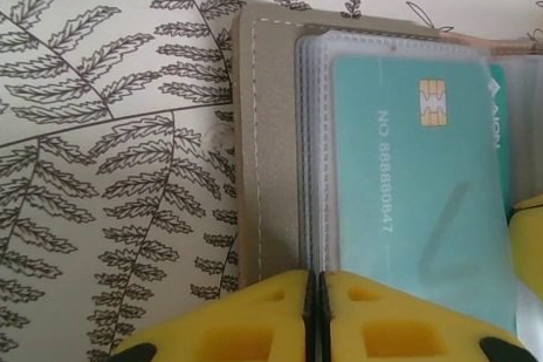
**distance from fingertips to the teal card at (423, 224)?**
2.9 centimeters

